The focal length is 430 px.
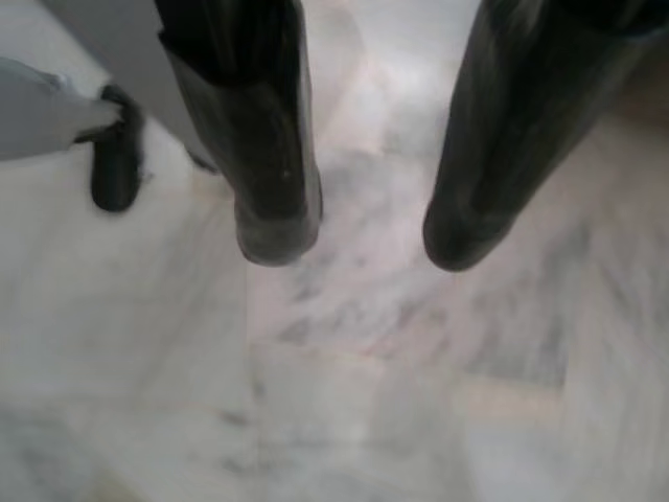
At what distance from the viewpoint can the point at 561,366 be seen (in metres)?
0.61

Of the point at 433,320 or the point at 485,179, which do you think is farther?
the point at 433,320

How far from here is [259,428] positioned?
1.998ft

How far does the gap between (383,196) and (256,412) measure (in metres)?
0.36

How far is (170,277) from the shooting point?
60.4cm

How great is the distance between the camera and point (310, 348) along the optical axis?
60.8cm

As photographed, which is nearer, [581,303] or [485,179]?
[485,179]

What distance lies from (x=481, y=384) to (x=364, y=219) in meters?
0.29

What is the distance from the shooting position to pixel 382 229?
1.981 feet

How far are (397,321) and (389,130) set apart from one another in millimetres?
270

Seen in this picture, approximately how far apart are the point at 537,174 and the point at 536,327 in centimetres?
61.3

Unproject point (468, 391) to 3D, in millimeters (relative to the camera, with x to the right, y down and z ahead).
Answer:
(186, 202, 605)

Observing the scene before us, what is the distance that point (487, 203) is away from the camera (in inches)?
2.78

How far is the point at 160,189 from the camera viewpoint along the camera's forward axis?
23.37 inches

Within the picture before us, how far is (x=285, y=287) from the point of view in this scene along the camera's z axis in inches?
23.86

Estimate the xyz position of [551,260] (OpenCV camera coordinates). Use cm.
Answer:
(30.7, 1.6, 61.2)

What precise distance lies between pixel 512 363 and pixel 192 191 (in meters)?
0.51

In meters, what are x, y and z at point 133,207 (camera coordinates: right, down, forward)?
(-0.288, -0.060, 0.598)

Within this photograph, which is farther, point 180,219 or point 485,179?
point 180,219

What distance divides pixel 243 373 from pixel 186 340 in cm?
9.4

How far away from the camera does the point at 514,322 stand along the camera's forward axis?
0.61 meters
